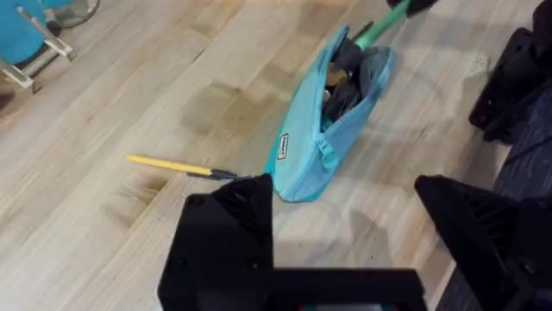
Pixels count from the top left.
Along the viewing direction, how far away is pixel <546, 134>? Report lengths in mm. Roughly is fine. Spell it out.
one thousand two hundred forty millimetres
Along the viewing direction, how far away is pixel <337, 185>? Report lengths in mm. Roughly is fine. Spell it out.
four hundred fifteen millimetres
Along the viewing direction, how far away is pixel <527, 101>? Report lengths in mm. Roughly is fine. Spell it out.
four hundred twenty-eight millimetres
